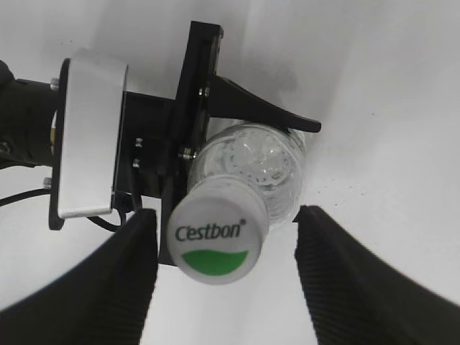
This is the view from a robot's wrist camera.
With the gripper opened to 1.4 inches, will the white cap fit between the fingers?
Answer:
yes
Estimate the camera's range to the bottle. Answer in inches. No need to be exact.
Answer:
around 3 inches
